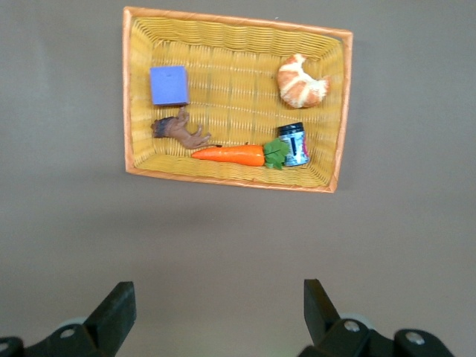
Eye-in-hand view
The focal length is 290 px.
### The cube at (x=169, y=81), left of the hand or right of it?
left

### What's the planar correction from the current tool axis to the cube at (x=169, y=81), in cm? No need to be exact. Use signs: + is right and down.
[-11, -19]

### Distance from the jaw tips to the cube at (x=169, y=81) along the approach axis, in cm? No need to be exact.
36

